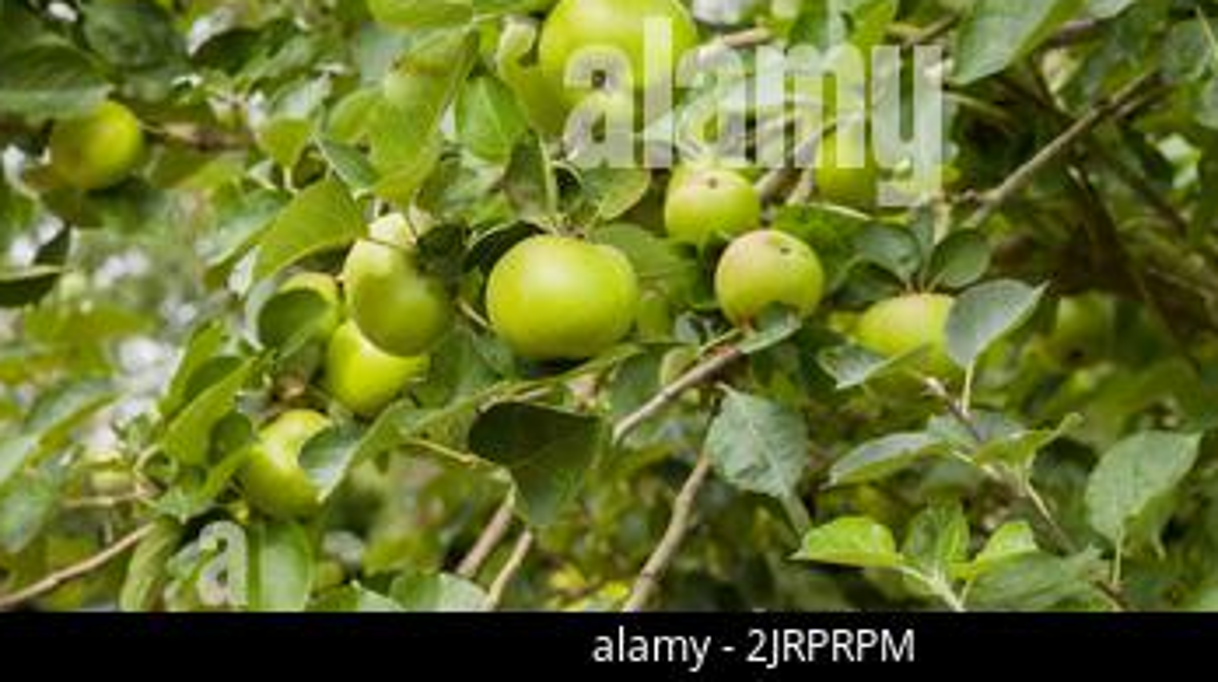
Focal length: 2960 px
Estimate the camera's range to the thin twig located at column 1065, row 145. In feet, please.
5.4 ft
